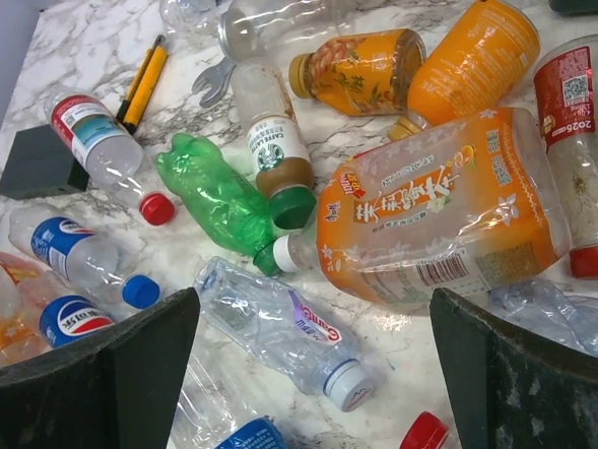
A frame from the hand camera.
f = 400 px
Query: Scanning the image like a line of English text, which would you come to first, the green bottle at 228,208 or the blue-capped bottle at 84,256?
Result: the blue-capped bottle
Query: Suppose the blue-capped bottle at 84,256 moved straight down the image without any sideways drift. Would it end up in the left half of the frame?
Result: yes
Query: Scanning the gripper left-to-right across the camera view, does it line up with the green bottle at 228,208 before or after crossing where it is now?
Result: before
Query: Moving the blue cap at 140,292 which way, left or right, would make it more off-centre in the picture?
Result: left
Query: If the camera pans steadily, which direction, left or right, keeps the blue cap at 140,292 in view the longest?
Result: left
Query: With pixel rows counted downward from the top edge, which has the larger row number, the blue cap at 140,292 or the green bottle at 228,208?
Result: the blue cap
